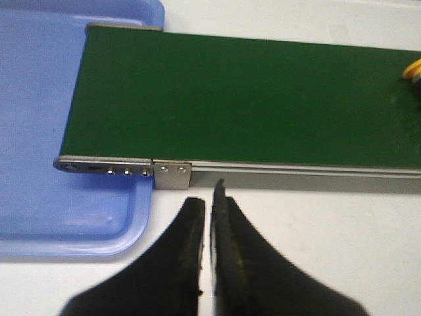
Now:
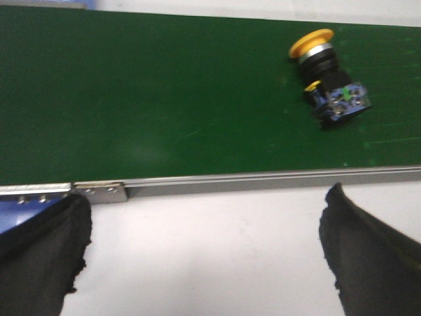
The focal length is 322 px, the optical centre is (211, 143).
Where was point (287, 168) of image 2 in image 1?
[336, 162]
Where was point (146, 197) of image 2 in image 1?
[203, 188]
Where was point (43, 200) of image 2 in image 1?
[127, 172]
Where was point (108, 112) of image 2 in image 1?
[182, 106]
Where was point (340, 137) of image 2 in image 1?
[385, 139]
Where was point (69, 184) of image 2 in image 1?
[150, 160]
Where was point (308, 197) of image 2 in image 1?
[353, 201]
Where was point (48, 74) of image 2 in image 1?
[136, 74]
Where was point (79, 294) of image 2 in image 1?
hidden
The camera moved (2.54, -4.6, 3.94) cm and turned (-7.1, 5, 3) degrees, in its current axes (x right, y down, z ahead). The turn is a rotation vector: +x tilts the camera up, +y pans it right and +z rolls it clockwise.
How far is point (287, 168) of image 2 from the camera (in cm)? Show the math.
Same point in image 1: (336, 162)
Lens distortion: small
Corrected for the turn = (336, 162) rotated by (7.1, -5, -3) degrees = (305, 116)
Shift in y = 116 - 168 = -52 px
Pixels from centre = 116 - 143 = -27 px
Depth = (focal length · move down - pixels from centre · move ahead) / shift = (322 · (-4.6) - (-27) · 3.94) / (-52) = (-1481.2 - (-106.38)) / (-52) = -1374.82 / (-52) = 26.4 cm
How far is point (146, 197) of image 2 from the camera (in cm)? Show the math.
Same point in image 1: (203, 188)
Lens distortion: small
Corrected for the turn = (203, 188) rotated by (7.1, -5, -3) degrees = (176, 149)
Shift in y = 149 - 197 = -48 px
Pixels from centre = 149 - 143 = 6 px
Depth = (focal length · move down - pixels from centre · move ahead) / shift = (322 · (-4.6) - 6 · 3.94) / (-48) = (-1481.2 - 23.64) / (-48) = -1504.84 / (-48) = 31.4 cm
